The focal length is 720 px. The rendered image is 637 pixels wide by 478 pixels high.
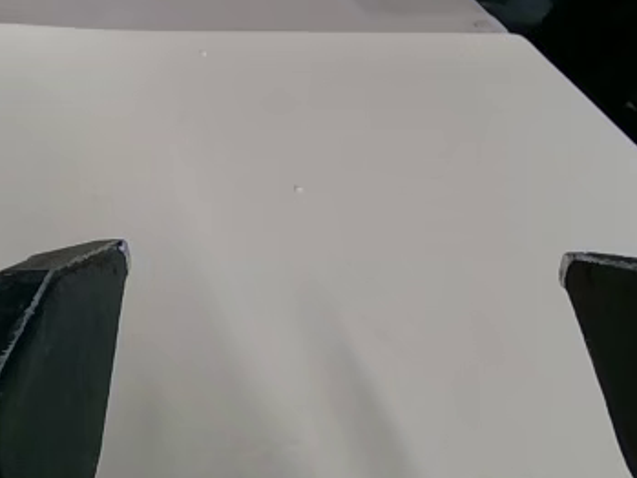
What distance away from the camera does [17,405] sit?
6.2 centimetres

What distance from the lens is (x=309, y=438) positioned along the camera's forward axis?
200mm

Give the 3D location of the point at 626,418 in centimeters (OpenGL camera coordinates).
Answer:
(3.7, -2.2, -8.8)

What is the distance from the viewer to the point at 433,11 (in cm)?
48.8

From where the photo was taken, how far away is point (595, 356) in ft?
0.317

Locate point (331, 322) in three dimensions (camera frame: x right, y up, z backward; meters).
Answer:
(0.004, -0.027, -0.234)

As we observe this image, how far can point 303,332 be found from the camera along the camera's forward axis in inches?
8.96

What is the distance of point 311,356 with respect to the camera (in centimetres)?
22.1

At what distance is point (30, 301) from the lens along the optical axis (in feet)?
0.230

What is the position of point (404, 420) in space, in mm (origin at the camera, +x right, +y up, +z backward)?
(25, -53, -212)

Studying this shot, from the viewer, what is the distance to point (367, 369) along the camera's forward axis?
0.732ft

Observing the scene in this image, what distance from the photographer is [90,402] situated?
3.25 inches
